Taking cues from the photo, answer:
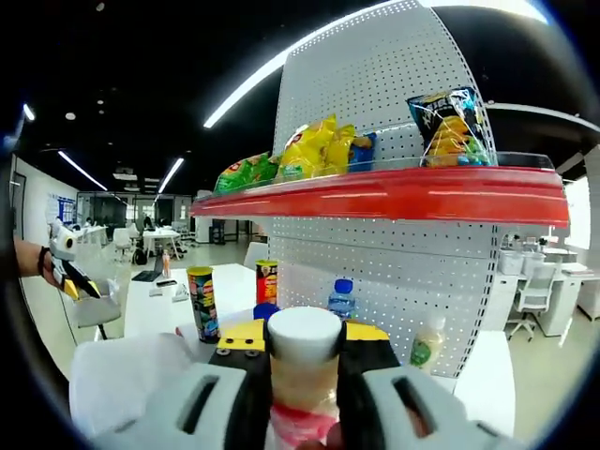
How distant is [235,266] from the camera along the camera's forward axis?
192.9 centimetres

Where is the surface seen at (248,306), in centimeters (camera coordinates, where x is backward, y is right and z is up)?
(-103.1, -34.3, -46.4)

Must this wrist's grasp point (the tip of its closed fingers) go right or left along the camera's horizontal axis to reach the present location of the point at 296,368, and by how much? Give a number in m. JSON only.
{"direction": "left", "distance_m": 0.017}

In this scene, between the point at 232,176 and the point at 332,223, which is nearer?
the point at 232,176

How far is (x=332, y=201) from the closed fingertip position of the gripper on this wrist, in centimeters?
8.0

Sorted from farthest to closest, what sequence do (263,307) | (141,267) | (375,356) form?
1. (141,267)
2. (263,307)
3. (375,356)

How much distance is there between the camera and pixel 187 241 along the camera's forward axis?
21.617 feet

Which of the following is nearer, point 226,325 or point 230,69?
point 226,325

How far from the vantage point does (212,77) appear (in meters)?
1.665

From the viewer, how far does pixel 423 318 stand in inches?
13.67

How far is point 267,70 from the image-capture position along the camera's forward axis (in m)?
1.323

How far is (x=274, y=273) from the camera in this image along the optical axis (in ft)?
1.861

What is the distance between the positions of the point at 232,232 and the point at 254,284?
6.652 meters

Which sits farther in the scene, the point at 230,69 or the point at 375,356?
the point at 230,69

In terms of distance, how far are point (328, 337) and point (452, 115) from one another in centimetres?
24.9

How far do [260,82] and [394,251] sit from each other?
6.362 ft

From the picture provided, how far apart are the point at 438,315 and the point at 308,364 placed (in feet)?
1.004

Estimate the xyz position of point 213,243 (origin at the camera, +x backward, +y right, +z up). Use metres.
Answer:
(-7.177, -3.785, -0.717)

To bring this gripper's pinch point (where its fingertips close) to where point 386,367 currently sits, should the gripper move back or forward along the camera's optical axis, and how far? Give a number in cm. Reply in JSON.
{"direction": "back", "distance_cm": 7.3}

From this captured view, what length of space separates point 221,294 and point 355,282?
100.7 cm

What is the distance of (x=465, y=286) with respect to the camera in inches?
11.37

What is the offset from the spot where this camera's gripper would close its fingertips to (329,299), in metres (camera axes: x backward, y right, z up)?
(-0.290, 0.035, -0.110)

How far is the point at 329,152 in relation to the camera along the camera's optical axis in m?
0.377

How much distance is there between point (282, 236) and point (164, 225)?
7129 millimetres

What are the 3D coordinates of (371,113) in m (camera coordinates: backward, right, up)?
(-0.438, 0.164, 0.290)

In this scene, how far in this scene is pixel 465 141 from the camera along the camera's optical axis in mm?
148

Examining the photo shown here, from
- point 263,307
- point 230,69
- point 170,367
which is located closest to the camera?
point 263,307
